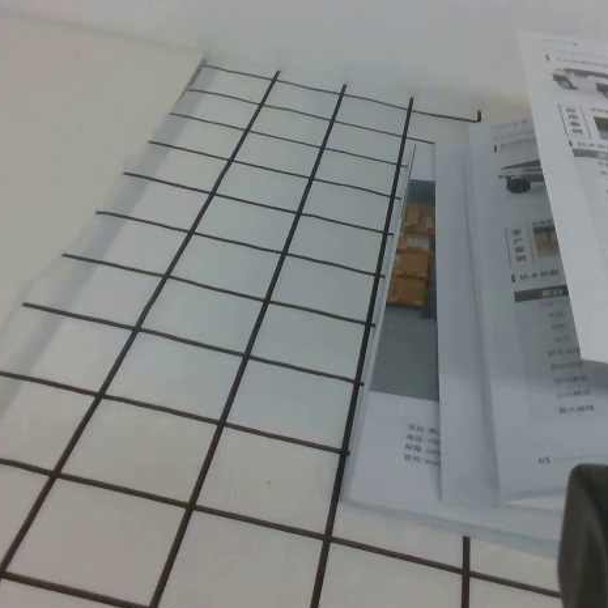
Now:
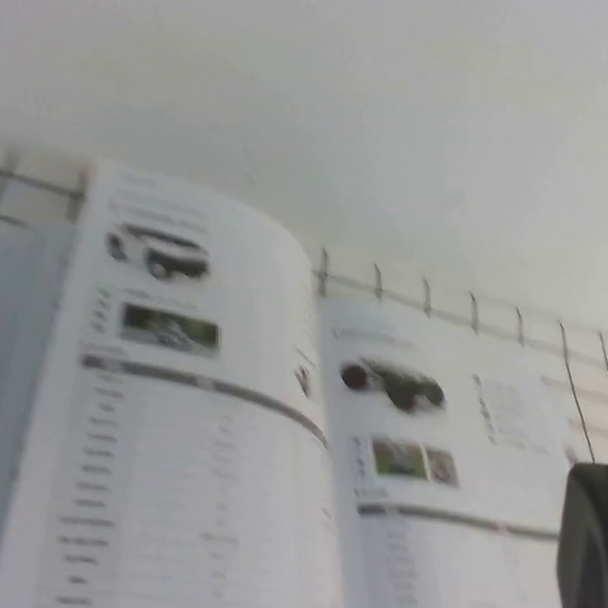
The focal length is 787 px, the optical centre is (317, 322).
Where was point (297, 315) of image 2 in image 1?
out of view
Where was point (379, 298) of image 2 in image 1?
out of view
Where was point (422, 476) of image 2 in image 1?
out of view
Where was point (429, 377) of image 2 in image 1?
out of view
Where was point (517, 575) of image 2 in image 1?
out of view
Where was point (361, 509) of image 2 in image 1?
out of view
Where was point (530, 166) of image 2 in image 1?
out of view
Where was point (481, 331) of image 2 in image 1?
out of view
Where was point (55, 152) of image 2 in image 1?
[463, 84]
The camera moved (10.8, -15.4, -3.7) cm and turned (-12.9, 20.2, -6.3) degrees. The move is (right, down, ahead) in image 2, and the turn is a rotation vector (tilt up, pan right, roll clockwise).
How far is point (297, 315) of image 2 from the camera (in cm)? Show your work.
Match in image 1: out of view, so can't triangulate
Depth by eye ~ 51.9 cm
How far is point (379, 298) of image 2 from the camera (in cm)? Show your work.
Match in image 1: out of view, so can't triangulate
Depth by eye ~ 60.2 cm
